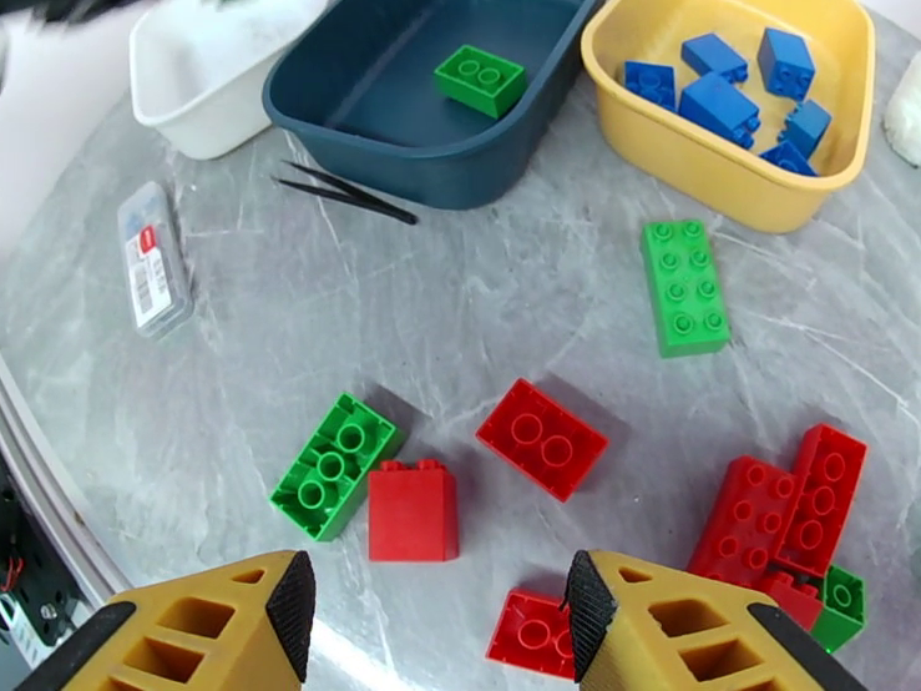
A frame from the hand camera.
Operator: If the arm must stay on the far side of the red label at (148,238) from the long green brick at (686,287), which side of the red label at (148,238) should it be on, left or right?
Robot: Left
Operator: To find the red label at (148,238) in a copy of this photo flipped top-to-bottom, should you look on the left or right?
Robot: Left
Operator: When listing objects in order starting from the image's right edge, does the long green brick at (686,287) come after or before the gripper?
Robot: Before
